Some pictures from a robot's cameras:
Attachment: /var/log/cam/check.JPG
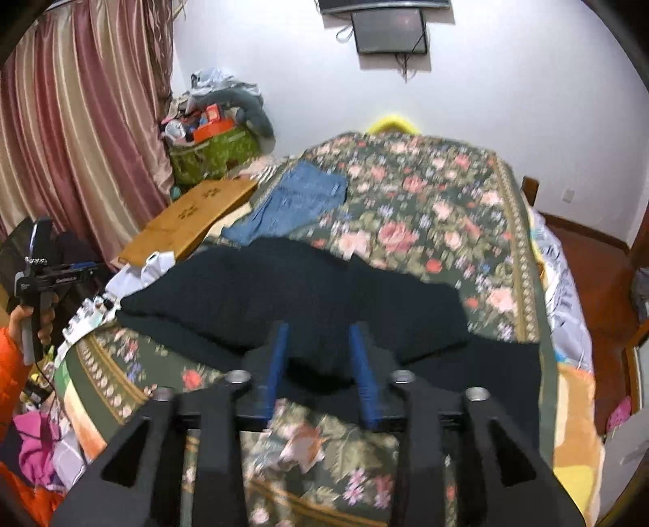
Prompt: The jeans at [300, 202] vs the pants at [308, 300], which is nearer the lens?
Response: The pants.

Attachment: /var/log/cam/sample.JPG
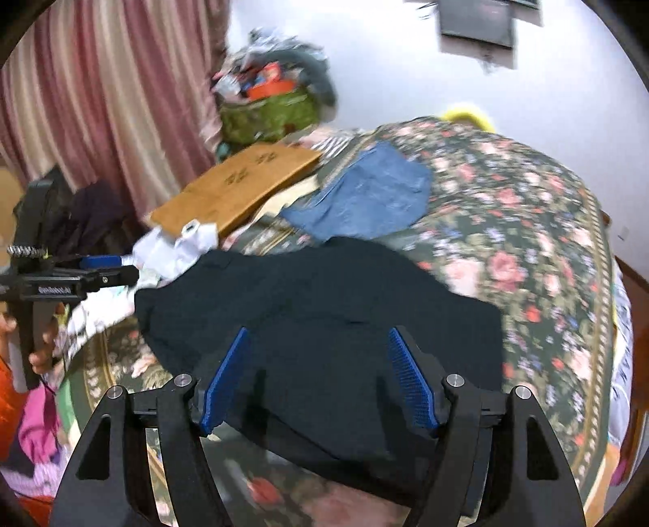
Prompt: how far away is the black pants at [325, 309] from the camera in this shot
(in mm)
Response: About 206 millimetres.

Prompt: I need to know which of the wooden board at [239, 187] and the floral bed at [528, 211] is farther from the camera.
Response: The wooden board.

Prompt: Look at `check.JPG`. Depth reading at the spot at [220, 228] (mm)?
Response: About 610 millimetres.

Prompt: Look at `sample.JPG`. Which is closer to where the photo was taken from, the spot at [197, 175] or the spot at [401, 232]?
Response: The spot at [401, 232].

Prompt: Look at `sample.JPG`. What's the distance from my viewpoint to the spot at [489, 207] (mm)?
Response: About 335 millimetres.

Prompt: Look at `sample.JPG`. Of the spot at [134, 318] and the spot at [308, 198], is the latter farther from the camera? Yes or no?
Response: Yes.

